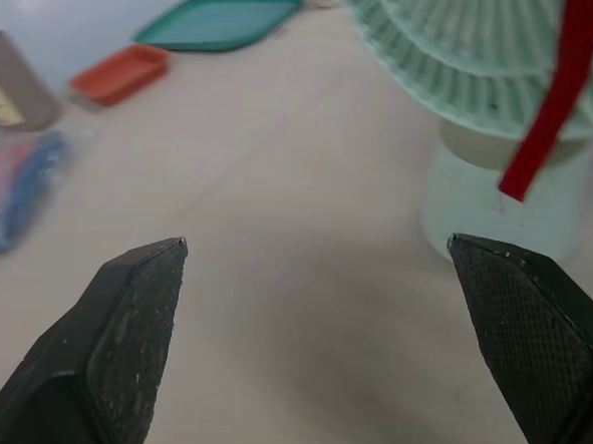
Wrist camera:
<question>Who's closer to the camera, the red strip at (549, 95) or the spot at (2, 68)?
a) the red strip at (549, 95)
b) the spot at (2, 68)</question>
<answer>a)</answer>
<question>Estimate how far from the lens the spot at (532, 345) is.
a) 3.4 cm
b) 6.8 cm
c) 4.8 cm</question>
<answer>b)</answer>
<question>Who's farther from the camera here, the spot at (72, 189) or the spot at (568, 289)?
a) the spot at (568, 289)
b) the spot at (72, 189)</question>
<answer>b)</answer>
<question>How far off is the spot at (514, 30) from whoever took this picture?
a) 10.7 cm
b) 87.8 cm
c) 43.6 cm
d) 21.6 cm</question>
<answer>a)</answer>
